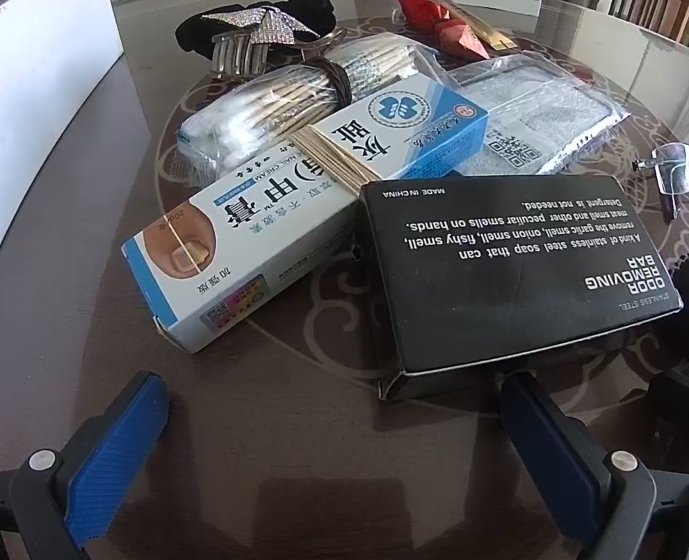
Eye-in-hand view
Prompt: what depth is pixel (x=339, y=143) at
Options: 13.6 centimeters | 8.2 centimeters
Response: 13.6 centimeters

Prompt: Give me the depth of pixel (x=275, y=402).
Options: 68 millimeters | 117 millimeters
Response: 117 millimeters

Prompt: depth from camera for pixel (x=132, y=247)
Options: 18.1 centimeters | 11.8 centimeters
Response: 11.8 centimeters

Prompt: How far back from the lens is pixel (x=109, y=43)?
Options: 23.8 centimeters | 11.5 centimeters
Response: 23.8 centimeters

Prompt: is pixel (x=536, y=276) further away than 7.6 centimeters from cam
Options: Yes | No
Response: Yes

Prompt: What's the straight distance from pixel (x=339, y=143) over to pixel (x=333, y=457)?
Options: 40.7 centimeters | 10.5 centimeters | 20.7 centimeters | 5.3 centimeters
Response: 10.5 centimeters

